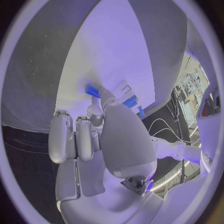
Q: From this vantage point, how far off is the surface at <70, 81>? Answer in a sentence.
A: The surface at <70, 81> sits 0.092 metres from the camera.
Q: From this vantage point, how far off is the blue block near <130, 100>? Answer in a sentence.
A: The blue block near <130, 100> sits 0.158 metres from the camera.
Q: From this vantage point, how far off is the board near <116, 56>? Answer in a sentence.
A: The board near <116, 56> sits 0.083 metres from the camera.
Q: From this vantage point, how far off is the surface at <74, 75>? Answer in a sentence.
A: The surface at <74, 75> sits 0.085 metres from the camera.
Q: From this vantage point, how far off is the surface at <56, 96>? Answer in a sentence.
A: The surface at <56, 96> sits 0.104 metres from the camera.
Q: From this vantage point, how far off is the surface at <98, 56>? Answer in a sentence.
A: The surface at <98, 56> sits 0.076 metres from the camera.
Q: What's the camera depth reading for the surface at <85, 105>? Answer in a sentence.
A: Along the camera's viewing axis, the surface at <85, 105> is 0.154 metres out.
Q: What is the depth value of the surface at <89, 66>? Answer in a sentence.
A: The surface at <89, 66> is at a depth of 0.084 metres.
